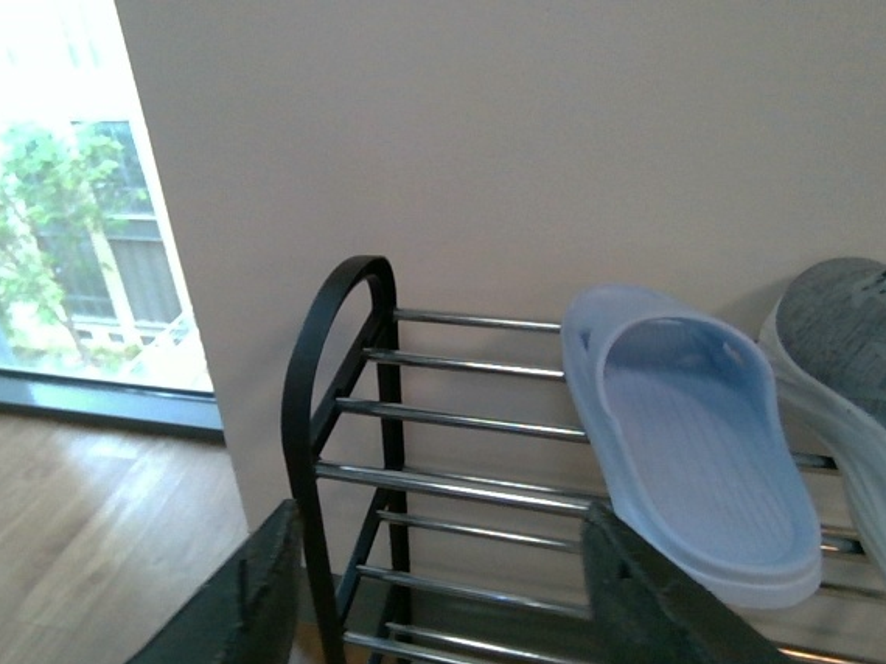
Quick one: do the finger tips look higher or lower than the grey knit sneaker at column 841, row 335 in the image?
lower

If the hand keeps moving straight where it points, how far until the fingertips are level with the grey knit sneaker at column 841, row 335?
20.3 centimeters

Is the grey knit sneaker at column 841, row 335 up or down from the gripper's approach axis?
down

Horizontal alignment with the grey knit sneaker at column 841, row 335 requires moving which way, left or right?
right

